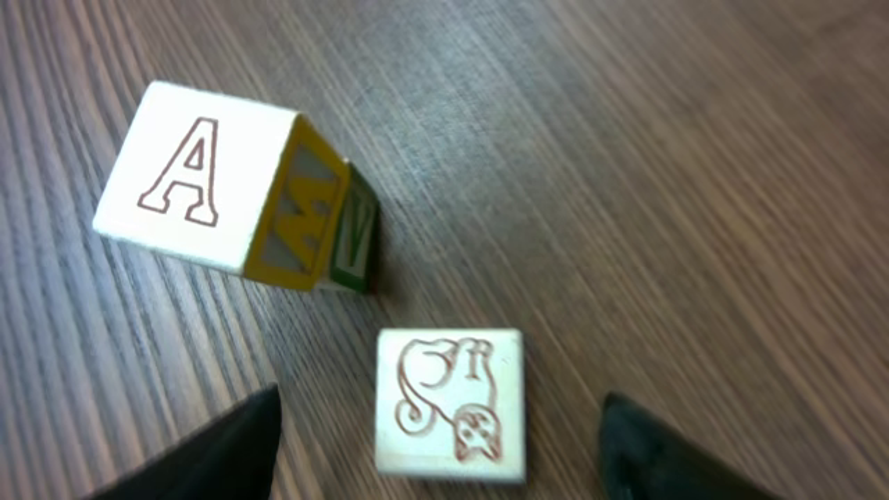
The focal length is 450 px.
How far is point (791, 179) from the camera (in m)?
0.123
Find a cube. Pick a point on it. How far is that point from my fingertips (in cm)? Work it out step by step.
Where the fingertips would meet: pixel (439, 414), depth ~ 9.5 cm
Cube: pixel (236, 193), depth ~ 7.4 cm
Ahead = object depth - fingertip depth = 7.4 - 9.5 = -2.1 cm
Right of the fingertips ~ -3.3 cm
Down from the fingertips ~ -4.4 cm
Distance = sqrt(ahead**2 + right**2 + down**2) = sqrt((-2.1)**2 + (-3.3)**2 + (-4.4)**2) = 5.9 cm
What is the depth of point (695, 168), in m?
0.127
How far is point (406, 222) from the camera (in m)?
0.134
